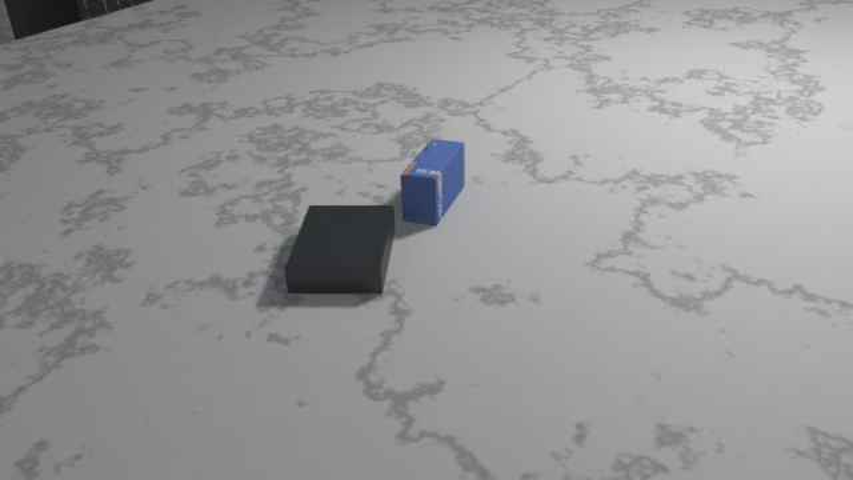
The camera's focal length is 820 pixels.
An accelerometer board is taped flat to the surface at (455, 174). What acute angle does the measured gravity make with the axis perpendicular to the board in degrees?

90 deg

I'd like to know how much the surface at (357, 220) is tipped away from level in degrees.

0 deg

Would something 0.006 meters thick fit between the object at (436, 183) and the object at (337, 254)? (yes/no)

yes

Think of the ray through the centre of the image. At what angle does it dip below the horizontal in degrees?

30 deg

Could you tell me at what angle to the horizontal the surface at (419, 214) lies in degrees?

90 deg

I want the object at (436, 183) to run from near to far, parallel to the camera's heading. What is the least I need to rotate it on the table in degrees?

21 deg

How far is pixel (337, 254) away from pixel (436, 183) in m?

0.085 meters

